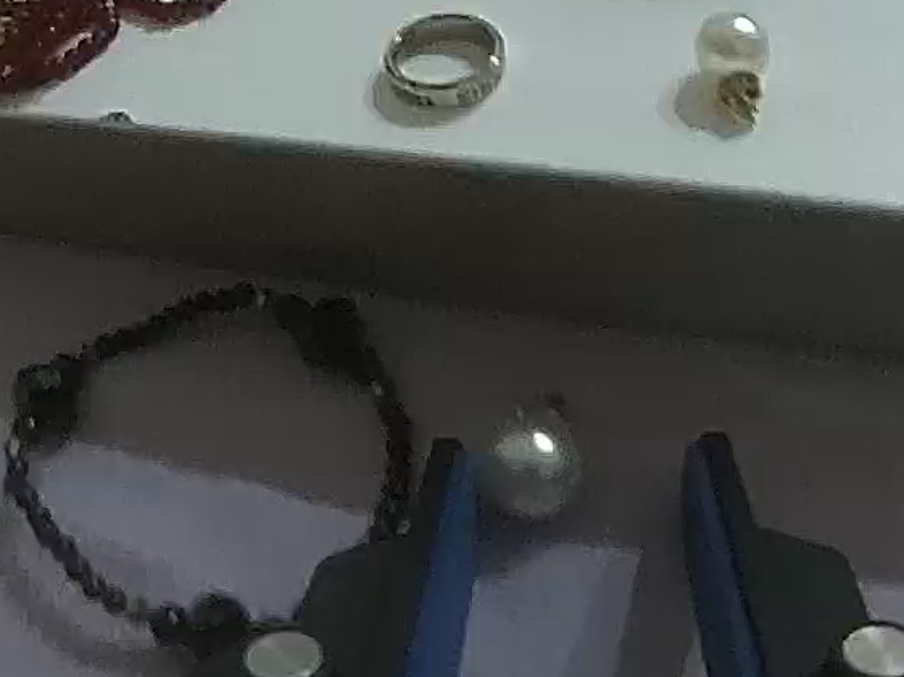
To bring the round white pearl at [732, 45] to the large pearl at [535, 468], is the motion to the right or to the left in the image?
Left
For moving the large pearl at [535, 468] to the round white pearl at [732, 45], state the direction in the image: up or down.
Up
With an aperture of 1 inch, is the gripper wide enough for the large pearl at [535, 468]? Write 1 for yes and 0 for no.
1
